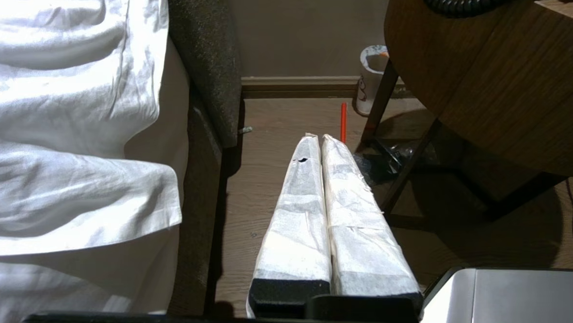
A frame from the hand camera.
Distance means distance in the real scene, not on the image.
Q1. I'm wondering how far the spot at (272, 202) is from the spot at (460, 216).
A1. 47.8 centimeters

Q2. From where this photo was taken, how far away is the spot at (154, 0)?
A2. 30.6 centimeters

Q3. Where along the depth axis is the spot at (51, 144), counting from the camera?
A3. 21.2 centimeters

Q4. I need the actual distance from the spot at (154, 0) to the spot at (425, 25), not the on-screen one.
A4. 27.2 centimeters

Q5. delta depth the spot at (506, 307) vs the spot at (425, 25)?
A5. 12.4 centimeters

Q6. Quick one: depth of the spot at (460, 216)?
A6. 78.5 centimeters

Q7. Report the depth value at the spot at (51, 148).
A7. 21.3 centimeters

